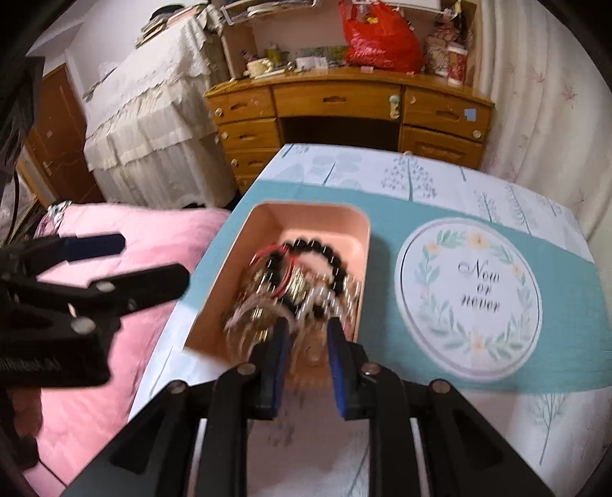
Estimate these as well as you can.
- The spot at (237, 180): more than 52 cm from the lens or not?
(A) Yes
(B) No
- A
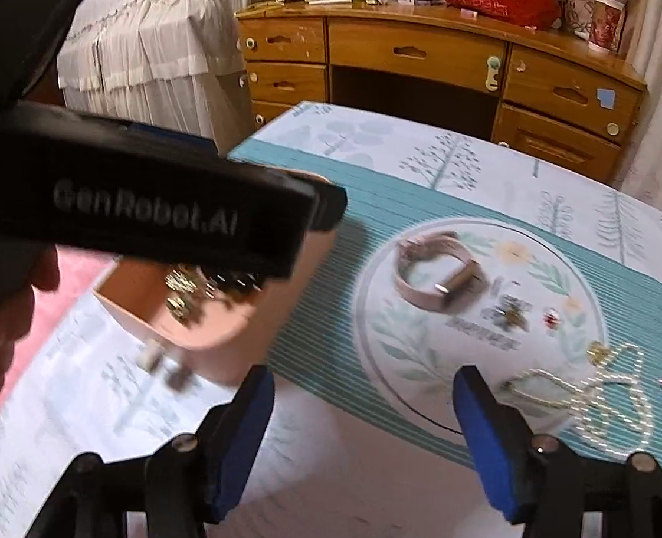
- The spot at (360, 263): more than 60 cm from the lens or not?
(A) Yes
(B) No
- B
